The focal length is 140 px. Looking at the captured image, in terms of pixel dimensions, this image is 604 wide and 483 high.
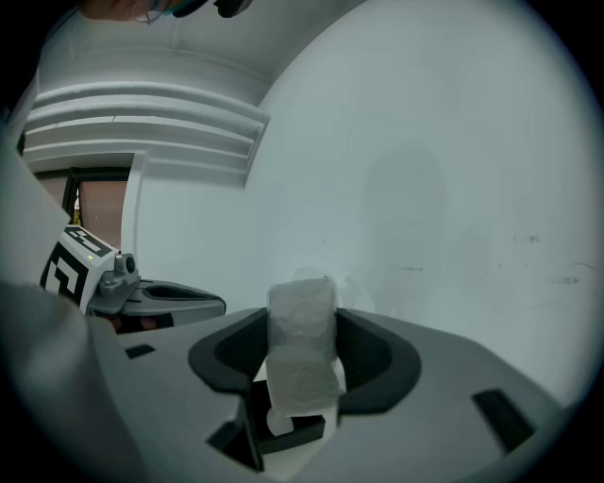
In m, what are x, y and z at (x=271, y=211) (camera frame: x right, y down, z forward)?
(-0.186, -0.160, 0.795)

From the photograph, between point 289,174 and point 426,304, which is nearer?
point 426,304

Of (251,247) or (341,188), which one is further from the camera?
(251,247)

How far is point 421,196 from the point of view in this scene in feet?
0.848

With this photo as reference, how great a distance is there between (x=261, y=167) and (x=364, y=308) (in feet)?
3.403

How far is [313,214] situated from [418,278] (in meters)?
0.392

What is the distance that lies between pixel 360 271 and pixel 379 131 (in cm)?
40.4

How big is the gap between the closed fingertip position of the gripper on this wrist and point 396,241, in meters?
0.309

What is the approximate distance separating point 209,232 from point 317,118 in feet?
3.619

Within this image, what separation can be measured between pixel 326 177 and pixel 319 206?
10.5 centimetres

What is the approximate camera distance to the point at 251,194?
107.5 centimetres

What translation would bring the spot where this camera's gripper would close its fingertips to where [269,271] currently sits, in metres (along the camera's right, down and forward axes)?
(-0.192, 0.130, 0.695)

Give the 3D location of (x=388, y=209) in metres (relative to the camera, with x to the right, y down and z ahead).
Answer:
(0.211, -0.075, 0.322)

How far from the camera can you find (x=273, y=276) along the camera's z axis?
2.503ft

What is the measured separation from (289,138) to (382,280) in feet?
2.579

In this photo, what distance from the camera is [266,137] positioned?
2.987 feet

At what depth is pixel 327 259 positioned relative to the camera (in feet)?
1.564

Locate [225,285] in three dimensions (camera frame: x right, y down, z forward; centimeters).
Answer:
(-67.9, 39.5, 110.9)

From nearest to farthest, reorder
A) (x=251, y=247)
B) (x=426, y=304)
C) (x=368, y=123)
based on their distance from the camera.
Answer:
(x=426, y=304) < (x=368, y=123) < (x=251, y=247)

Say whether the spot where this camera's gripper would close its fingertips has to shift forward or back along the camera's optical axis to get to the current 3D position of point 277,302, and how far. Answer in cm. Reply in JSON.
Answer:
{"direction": "back", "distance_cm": 1.8}

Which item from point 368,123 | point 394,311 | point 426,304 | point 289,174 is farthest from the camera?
point 289,174

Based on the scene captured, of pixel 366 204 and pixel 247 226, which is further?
pixel 247 226

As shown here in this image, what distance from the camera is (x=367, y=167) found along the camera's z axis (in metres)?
0.358

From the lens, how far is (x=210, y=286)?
1031 millimetres

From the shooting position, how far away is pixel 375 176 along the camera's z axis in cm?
34.4

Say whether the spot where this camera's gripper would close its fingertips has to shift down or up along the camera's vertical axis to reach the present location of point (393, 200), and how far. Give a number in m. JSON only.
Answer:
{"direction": "up", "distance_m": 0.150}

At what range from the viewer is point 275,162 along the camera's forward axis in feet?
2.570
